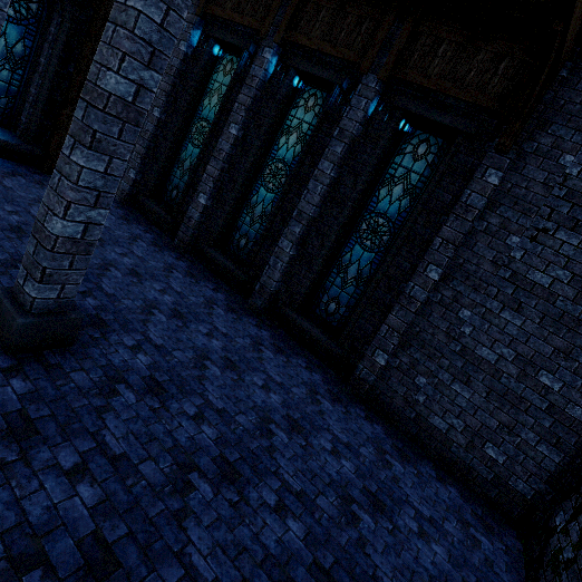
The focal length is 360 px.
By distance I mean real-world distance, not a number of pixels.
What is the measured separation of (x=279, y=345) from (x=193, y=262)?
3.56 m

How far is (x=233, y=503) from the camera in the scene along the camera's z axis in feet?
13.3

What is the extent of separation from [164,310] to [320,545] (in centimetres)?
454

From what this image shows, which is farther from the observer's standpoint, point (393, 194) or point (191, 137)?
point (191, 137)

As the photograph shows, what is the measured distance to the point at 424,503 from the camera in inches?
214

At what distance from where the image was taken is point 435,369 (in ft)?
21.4

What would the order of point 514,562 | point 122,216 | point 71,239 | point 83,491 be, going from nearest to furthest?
point 83,491
point 71,239
point 514,562
point 122,216

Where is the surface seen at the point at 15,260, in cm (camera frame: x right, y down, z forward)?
(-443, -53, 609)

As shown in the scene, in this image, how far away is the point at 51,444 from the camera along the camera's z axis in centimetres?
374

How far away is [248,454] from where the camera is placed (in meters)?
4.73

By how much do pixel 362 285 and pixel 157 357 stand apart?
168 inches

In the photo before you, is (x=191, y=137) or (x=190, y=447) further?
(x=191, y=137)

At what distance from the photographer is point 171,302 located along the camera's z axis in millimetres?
7222

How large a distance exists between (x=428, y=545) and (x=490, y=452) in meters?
2.18

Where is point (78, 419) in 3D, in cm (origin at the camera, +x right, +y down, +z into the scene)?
(-224, 135, 410)

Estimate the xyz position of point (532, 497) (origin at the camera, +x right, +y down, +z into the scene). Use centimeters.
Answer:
(395, 334, 580)

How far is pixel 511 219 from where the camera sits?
18.9ft

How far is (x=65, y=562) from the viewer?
3.00 meters

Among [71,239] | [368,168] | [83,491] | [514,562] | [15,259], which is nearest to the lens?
[83,491]

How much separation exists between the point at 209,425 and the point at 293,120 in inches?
276

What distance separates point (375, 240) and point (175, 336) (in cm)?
436

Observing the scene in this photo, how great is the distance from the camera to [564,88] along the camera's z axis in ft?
17.3

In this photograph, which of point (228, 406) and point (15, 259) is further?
point (15, 259)
